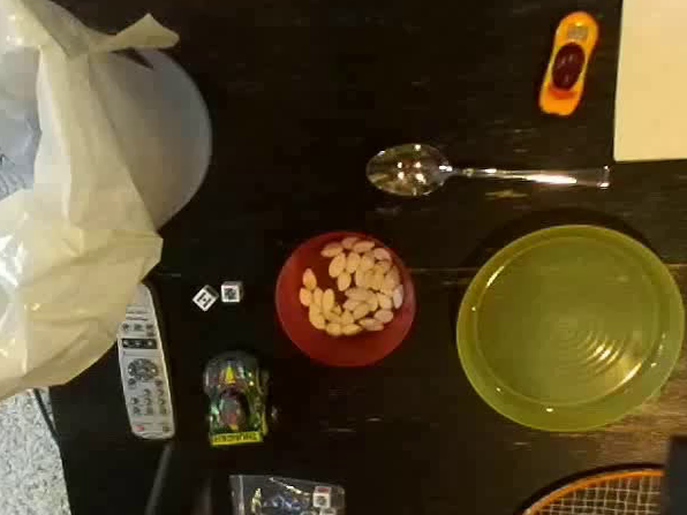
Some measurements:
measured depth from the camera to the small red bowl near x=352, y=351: 78.9 cm.
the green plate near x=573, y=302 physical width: 18.7 cm.
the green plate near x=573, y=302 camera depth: 73.5 cm.
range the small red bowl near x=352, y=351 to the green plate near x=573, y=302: 20.0 cm.
